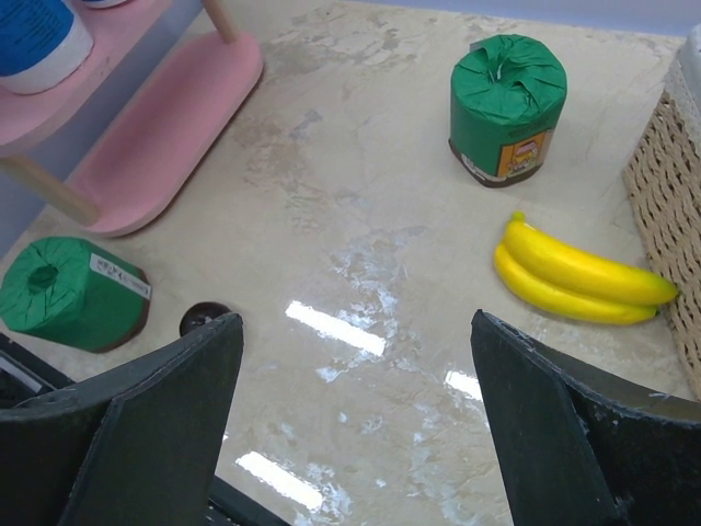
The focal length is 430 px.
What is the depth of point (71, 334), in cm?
46.1
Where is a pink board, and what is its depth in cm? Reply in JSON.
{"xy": [137, 167], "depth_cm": 61.5}
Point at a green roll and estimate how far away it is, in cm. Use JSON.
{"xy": [69, 293], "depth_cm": 43.9}
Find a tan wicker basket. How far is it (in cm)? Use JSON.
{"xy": [663, 170], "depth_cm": 38.6}
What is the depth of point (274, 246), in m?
0.539
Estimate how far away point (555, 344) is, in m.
0.418
